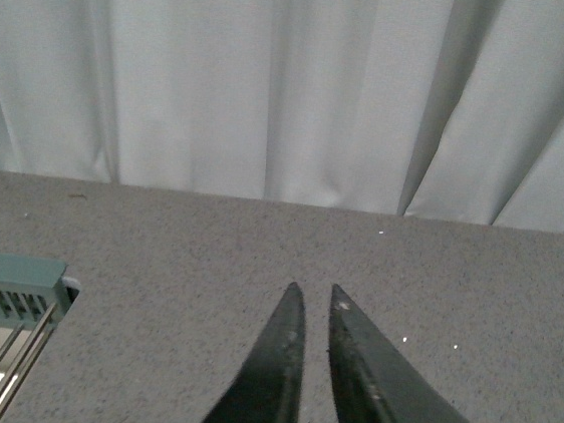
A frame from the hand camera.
Query: Verify: the spot at pixel (215, 35) has smaller depth from the camera than the spot at pixel (271, 340). (yes/no)
Result: No.
Query: What depth would a depth sensor at the camera report for the spot at pixel (255, 246)? Tell me briefly.
Result: 19.7 inches or so.
Query: What's the camera's distance to the spot at pixel (260, 252)? Tell me briefly.
Result: I'd say 19.4 inches.
Query: Which has more distance from the camera: the spot at pixel (228, 352) or the spot at pixel (425, 78)? Tell me briefly.
Result: Farther: the spot at pixel (425, 78)
Query: Less than 10 inches between the lens and the spot at pixel (345, 284)? (yes/no)
Result: No.
